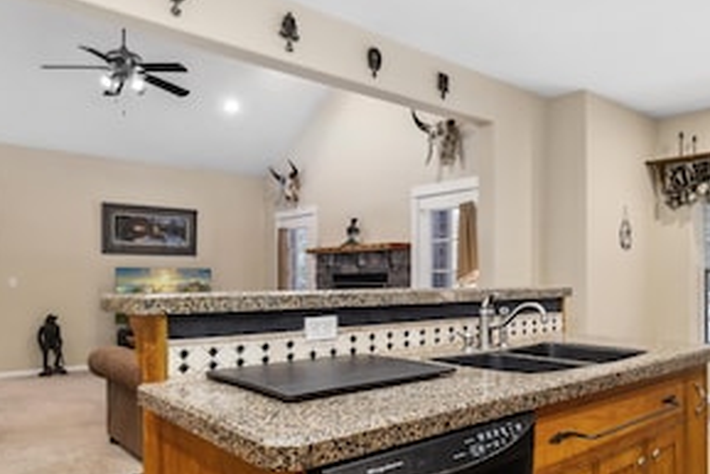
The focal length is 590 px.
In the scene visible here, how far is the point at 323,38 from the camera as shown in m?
3.64

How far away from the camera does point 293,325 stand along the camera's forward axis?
180 cm

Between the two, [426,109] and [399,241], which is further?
[399,241]

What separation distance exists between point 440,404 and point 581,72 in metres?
3.96

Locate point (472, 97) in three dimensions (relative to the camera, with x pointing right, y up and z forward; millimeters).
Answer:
(917, 1047, 4567)

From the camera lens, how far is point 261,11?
3.36 metres

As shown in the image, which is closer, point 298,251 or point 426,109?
point 426,109

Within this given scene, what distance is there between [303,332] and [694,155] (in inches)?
185

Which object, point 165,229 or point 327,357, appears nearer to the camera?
point 327,357

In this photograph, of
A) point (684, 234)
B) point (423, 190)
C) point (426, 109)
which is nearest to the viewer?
point (426, 109)

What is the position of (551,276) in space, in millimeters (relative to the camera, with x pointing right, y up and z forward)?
(1715, -358, 5018)

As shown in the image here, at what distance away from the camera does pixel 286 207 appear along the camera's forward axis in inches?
339

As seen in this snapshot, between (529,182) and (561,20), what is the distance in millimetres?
1596

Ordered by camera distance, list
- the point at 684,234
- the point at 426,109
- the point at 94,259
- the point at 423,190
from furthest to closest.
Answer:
1. the point at 94,259
2. the point at 423,190
3. the point at 684,234
4. the point at 426,109

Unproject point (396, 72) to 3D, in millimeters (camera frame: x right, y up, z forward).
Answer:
(296, 1083, 4050)

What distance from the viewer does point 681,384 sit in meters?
2.04

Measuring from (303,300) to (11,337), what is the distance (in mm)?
6636

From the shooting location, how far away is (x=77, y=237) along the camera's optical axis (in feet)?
25.2

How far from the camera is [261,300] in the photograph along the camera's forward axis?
67.7 inches

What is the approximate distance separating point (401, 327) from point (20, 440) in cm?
349

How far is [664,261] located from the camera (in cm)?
545

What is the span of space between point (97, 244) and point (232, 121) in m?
2.36

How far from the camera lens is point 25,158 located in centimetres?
738
